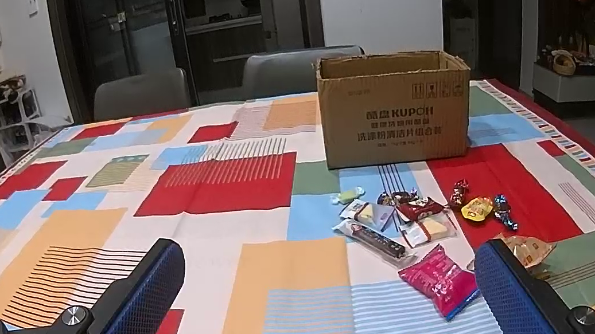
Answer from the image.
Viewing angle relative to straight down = 61 degrees
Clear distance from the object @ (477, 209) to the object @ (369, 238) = 100 mm
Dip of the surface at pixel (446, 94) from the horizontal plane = 89 degrees
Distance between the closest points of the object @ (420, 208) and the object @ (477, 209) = 24 mm
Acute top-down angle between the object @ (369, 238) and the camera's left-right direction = 48 degrees
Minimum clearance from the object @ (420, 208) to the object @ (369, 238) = 50 mm
